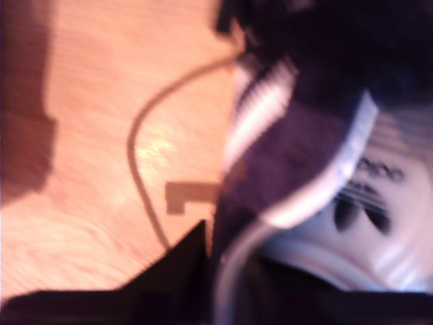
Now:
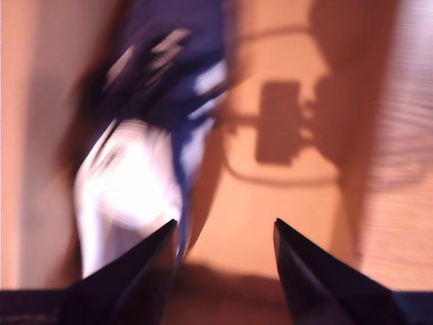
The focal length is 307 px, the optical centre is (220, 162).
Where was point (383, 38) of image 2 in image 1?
out of view
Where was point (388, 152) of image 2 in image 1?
out of view
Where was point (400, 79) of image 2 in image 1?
out of view
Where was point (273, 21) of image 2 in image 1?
out of view
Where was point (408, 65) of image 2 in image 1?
out of view
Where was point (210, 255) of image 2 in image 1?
out of view
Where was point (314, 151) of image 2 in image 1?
out of view
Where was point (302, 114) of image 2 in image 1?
out of view
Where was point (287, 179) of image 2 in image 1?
out of view
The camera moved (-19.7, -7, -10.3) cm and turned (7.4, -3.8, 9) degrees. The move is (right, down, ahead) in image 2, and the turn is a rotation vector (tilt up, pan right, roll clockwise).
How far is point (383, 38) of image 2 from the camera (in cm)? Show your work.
Same point in image 1: out of view, so can't triangulate
Depth ≈ 24.9 cm
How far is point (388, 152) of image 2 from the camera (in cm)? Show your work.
Same point in image 1: out of view, so can't triangulate
Depth ≈ 25.9 cm
